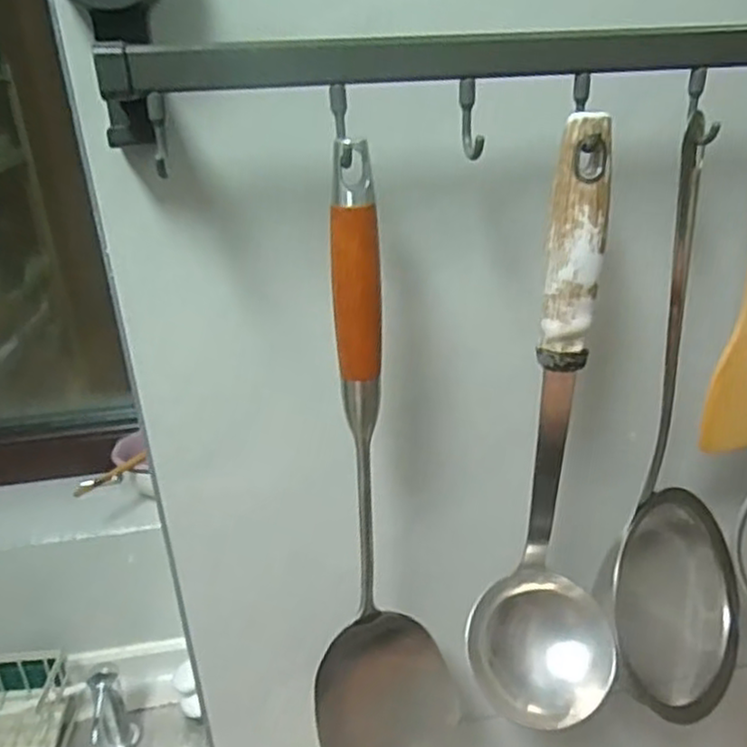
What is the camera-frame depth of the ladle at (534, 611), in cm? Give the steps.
Opposite edges: (573, 113), (581, 723)
Actual span parallel to the image plane ≈ 34.0 cm
Apparent span = √((581 − 573)² + (723 − 113)²) = 610 px
Focal length ≈ 720 px
Depth = focal length × actual span ÷ apparent span = 720 × 34.0 ÷ 610 = 40.1 cm
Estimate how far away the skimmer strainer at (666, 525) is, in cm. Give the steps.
Opposite edges: (689, 122), (685, 726)
Actual span parallel to the image plane ≈ 39.0 cm
Apparent span = √((689 − 685)² + (726 − 122)²) = 604 px
Depth = focal length × actual span ÷ apparent span = 720 × 39.0 ÷ 604 = 46.5 cm
